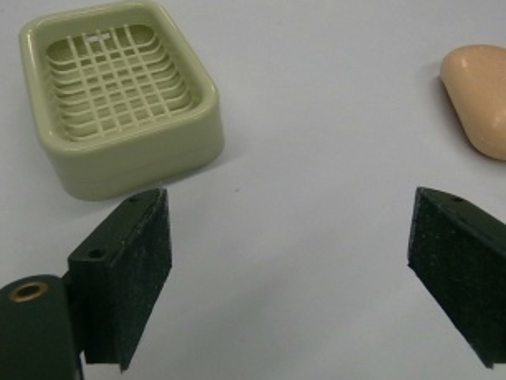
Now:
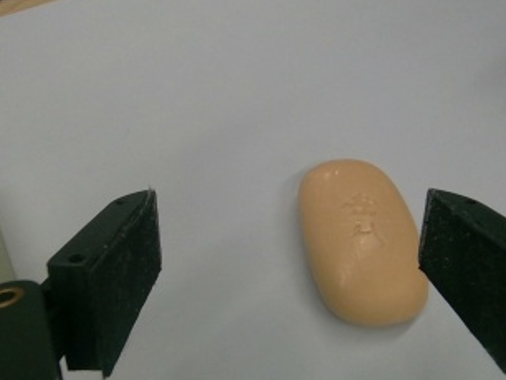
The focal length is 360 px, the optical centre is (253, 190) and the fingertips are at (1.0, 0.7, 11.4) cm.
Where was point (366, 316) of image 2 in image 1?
out of view
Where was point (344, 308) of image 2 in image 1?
[492, 147]
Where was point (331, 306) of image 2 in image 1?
[478, 147]
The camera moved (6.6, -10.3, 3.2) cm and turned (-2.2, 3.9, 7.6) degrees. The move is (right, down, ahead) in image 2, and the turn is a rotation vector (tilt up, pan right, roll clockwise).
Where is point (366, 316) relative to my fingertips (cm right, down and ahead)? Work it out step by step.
In image 1: out of view, so can't triangulate
Depth: about 15.9 cm
Right of the camera = (x - centre x) * depth / focal length = (366 - 253) * 15.9 / 360 = 5.0 cm
Down from the camera = (y - centre y) * depth / focal length = (316 - 190) * 15.9 / 360 = 5.6 cm
From the fingertips = (right, down, depth) - fingertips = (5.0, 5.6, 15.9) - (1.0, 0.7, 11.4) = (4.0, 4.9, 4.5) cm
Between the fingers? no
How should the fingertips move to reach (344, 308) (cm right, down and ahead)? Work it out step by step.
In image 1: (492, 147)
Lens distortion: small
With the camera's turn undone = (492, 147) rotated by (2.2, -3.9, -7.6) degrees = (451, 106)
Parallax in y = 106 - 308 = -202 px
Pixels from centre = 106 - 190 = -84 px
Depth = (focal length * move down - pixels from centre * move ahead) / parallax = (360 * (-10.3) - (-84) * 3.2) / (-202) = (-3708 - (-268.8)) / (-202) = -3439.2 / (-202) = 17.0 cm
Right of the camera = (x - centre x) * depth / focal length = (344 - 253) * 17.0 / 360 = 4.3 cm
Down from the camera = (y - centre y) * depth / focal length = (308 - 190) * 17.0 / 360 = 5.6 cm
From the fingertips = (right, down, depth) - fingertips = (4.3, 5.6, 17.0) - (1.0, 0.7, 11.4) = (3.3, 4.9, 5.6) cm
Between the fingers? no
